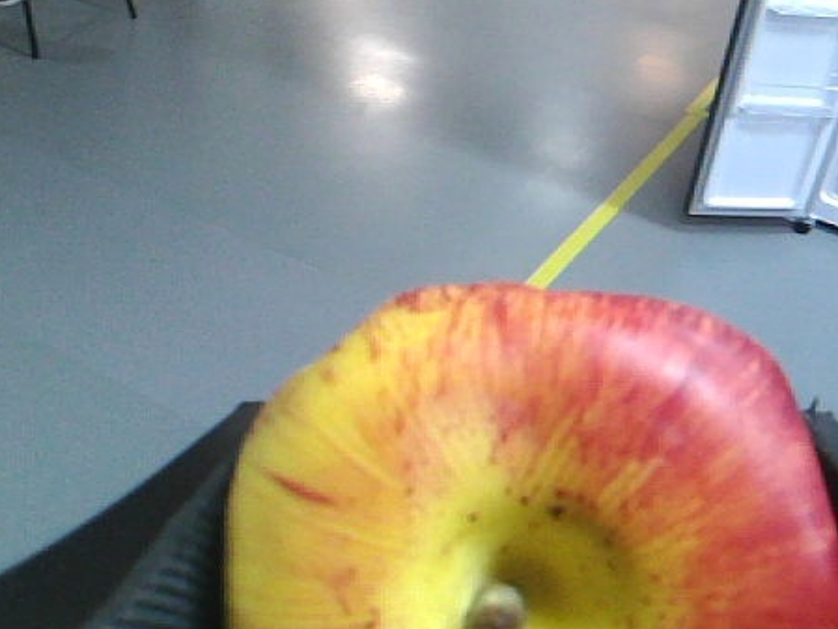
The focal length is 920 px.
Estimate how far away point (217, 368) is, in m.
1.889
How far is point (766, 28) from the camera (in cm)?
229.0
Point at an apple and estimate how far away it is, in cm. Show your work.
Pixel: (536, 504)
Edges: (230, 502), (827, 502)
Size in pixels = 827 - 230 = 597 px
Physical size ~ 6.0 cm
Depth = focal length * physical size / size in pixels = 920 * 6.0 / 597 = 9.2 cm
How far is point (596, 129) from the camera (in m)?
3.082
